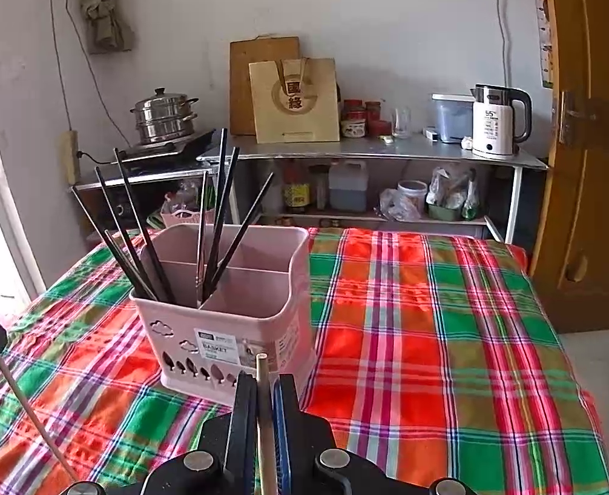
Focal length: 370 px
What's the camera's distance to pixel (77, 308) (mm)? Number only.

477

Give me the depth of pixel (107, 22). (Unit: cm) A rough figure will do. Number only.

137

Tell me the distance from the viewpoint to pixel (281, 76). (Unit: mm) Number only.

1256

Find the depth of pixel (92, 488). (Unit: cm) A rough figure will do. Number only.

5

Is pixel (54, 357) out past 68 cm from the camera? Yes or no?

no

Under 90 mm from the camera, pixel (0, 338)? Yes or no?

no

